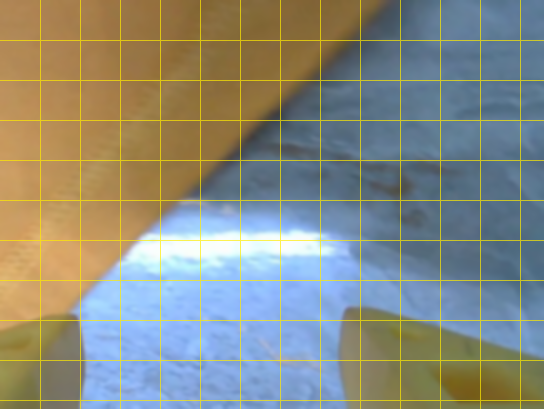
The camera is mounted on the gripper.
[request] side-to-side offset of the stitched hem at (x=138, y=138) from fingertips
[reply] The sideways correction needed to align the end effector with the stitched hem at (x=138, y=138) is 1.6 centimeters to the left.
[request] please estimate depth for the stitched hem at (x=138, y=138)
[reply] The range from the camera to the stitched hem at (x=138, y=138) is 11.7 centimeters.
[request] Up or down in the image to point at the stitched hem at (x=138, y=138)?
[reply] From the wrist cam's viewpoint, getting the tool on the stitched hem at (x=138, y=138) means going up.
